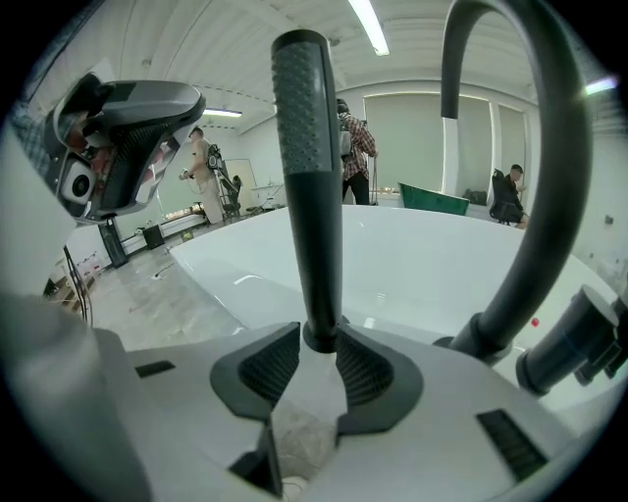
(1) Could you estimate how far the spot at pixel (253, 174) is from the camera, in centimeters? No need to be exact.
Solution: Depth: 445 cm.
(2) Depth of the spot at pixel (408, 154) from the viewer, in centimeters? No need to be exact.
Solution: Maybe 241 cm.
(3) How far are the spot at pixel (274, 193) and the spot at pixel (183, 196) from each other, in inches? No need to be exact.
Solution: Just about 111 in.
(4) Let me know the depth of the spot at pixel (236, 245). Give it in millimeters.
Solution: It's roughly 451 mm from the lens.
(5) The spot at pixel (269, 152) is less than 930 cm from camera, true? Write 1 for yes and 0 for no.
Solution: 1
